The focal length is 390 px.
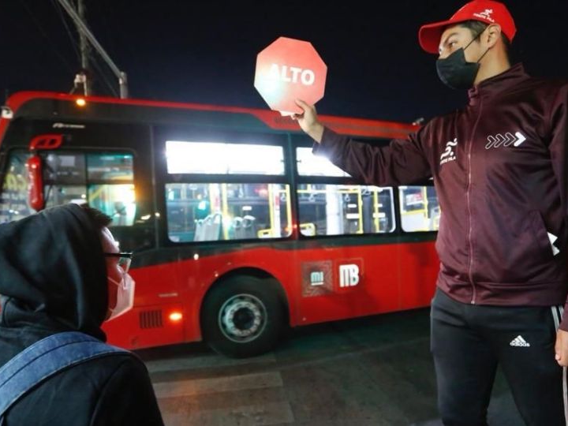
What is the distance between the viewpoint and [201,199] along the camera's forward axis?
15.2ft

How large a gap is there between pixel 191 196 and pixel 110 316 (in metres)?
3.21

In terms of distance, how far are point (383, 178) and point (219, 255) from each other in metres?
2.94

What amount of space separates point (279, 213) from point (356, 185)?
1197 mm

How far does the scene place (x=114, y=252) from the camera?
1.49 m

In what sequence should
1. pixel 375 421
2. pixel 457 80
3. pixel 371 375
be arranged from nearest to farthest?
pixel 457 80, pixel 375 421, pixel 371 375

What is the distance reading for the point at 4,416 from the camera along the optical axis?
870 millimetres

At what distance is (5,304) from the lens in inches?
41.7

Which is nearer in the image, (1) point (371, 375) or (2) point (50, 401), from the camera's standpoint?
(2) point (50, 401)

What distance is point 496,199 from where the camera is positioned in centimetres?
153

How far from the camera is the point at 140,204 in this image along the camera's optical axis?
4.39 metres

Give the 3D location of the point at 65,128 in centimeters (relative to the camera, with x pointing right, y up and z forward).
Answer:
(-233, 90, 421)

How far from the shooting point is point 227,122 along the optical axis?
4.77 meters

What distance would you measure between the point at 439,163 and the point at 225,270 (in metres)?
3.26

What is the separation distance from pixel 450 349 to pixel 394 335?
3900 millimetres

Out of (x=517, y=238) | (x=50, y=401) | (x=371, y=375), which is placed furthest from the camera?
(x=371, y=375)

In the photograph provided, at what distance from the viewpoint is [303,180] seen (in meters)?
5.04

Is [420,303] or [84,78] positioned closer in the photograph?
[420,303]

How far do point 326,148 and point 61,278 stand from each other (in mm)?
1383

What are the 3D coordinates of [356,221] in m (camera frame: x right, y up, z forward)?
(0.98, -0.11, 5.31)

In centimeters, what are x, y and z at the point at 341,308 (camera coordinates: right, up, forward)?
(75, -125, 509)

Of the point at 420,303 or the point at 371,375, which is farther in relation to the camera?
the point at 420,303

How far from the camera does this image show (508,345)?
152cm
